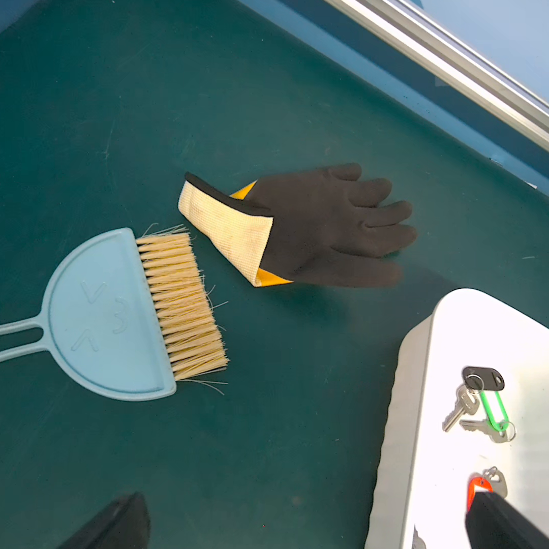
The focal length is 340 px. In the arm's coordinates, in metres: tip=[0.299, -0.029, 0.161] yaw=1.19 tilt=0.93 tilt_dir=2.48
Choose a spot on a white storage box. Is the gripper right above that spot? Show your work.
White storage box: pixel (475, 333)
Going straight down, the gripper lands at: (228, 473)
Error right in the image ≈ 0.200 m
Error up in the image ≈ 0.101 m
Image right, in the arm's axes = (cos(yaw), sin(yaw)) = (cos(1.19), sin(1.19)) = (0.372, 0.928)
Image up, in the arm's axes = (-sin(yaw), cos(yaw)) = (-0.928, 0.372)
Move = error right · image right + error up · image up = 0.200 · (0.372, 0.928) + 0.101 · (-0.928, 0.372) = (-0.019, 0.223) m
New position = tip + move = (0.299, -0.029) + (-0.019, 0.223) = (0.280, 0.194) m
Length of the move = √((-0.019)² + 0.223²) = 0.224 m
Lined up (within 0.02 m)? 0.224 ≥ 0.02, so no
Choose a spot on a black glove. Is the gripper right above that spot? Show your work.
Black glove: pixel (305, 227)
Going straight down, the gripper lands at: (228, 473)
Error right in the image ≈ 0.045 m
Error up in the image ≈ 0.175 m
Image right, in the arm's axes = (cos(yaw), sin(yaw)) = (cos(1.19), sin(1.19)) = (0.372, 0.928)
Image up, in the arm's axes = (-sin(yaw), cos(yaw)) = (-0.928, 0.372)
Move = error right · image right + error up · image up = 0.045 · (0.372, 0.928) + 0.175 · (-0.928, 0.372) = (-0.146, 0.107) m
New position = tip + move = (0.299, -0.029) + (-0.146, 0.107) = (0.153, 0.078) m
Length of the move = √((-0.146)² + 0.107²) = 0.181 m
Lined up (within 0.02 m)? 0.181 ≥ 0.02, so no
